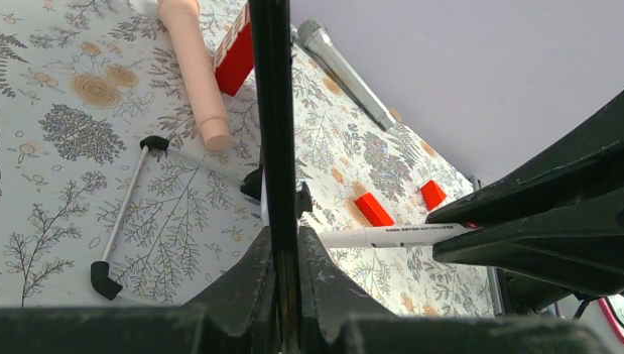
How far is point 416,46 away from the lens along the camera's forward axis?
2.642ft

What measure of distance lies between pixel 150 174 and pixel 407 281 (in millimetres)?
306

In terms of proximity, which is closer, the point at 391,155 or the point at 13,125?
the point at 13,125

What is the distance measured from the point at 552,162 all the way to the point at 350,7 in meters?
0.686

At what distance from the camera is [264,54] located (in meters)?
0.071

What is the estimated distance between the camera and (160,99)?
16.39 inches

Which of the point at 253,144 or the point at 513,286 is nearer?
the point at 253,144

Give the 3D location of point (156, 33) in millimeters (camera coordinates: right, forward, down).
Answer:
(-177, 486, -163)

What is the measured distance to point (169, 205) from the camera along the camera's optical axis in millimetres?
340

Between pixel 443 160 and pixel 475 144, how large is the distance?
0.282ft

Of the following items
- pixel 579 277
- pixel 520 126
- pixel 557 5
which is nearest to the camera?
pixel 579 277

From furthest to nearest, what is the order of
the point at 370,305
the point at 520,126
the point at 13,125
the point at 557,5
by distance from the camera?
the point at 520,126
the point at 557,5
the point at 13,125
the point at 370,305

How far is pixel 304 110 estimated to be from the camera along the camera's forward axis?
1.991 ft

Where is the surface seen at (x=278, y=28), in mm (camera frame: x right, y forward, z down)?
(-5, 68, -23)

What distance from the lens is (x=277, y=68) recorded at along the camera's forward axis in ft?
0.235

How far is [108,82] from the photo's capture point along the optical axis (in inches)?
15.10

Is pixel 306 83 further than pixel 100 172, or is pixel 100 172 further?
pixel 306 83

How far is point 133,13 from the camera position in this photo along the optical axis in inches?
18.99

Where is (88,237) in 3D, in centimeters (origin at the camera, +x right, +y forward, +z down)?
(-14.7, 27.7, 4.0)

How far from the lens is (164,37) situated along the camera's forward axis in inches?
19.31

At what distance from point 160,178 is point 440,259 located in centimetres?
24.0

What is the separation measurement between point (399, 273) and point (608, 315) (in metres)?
0.646

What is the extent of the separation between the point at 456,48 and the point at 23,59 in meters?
0.686
